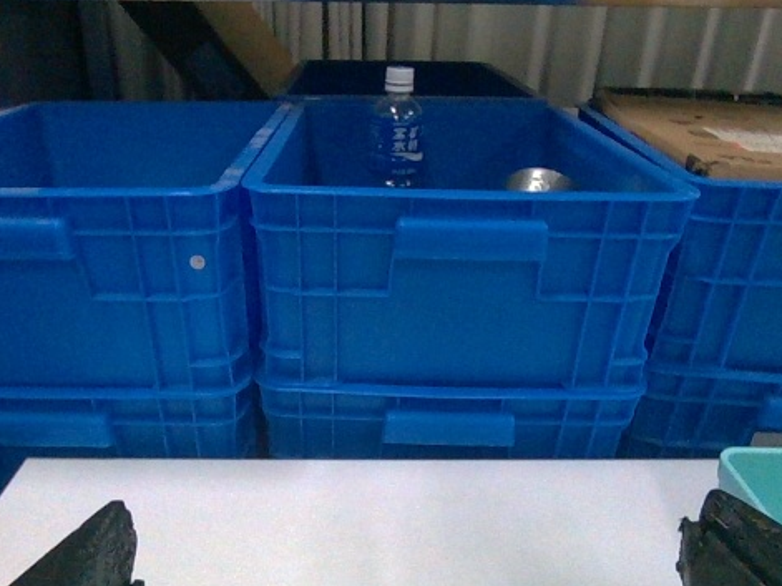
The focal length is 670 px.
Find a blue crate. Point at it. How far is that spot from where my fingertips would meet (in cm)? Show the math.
Where the fingertips would meet: pixel (413, 526), depth: about 10.0 cm
Blue crate: pixel (459, 281), depth: about 48.6 cm
Ahead = object depth - fingertip depth = 48.6 - 10.0 = 38.6 cm
Right of the fingertips: about 6.6 cm
Down from the fingertips: about -9.0 cm
Distance = sqrt(ahead^2 + right^2 + down^2) = sqrt(38.6^2 + 6.6^2 + (-9.0)^2) = 40.2 cm
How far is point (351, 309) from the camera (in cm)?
50.1
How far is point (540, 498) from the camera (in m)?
0.498
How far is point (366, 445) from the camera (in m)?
0.558
